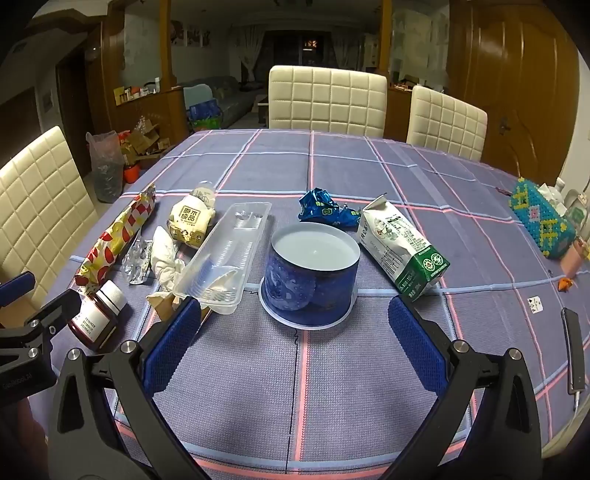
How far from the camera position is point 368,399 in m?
0.135

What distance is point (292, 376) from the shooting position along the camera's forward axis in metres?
0.152

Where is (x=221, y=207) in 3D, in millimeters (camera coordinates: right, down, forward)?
(-105, -43, 312)

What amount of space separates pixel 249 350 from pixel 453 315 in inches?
8.07

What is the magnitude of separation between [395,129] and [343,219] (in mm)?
1883

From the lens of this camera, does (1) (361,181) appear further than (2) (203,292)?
Yes

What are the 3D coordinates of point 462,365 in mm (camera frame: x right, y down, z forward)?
(57, 43, 52)

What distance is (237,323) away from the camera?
0.186 metres

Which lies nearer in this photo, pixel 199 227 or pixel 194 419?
pixel 194 419

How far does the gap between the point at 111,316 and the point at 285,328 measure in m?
0.165

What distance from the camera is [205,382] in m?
0.142

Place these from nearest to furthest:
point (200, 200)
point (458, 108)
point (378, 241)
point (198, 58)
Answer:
point (378, 241)
point (200, 200)
point (458, 108)
point (198, 58)

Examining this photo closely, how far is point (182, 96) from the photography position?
5.833ft

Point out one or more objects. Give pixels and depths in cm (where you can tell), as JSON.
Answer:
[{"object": "yellow tissue packet", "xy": [192, 218], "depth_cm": 23.9}, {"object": "milk carton", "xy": [402, 247], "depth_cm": 19.3}, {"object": "blue wrapper", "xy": [326, 212], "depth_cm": 26.4}, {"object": "upturned blue cup", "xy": [313, 273], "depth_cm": 14.6}, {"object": "phone", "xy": [573, 355]}, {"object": "beaded tissue box", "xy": [542, 218]}]

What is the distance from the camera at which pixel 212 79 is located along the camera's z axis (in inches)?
141.80

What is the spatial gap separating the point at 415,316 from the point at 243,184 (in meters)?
0.328

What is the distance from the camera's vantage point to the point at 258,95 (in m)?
3.996

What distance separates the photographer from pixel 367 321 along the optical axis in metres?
0.189
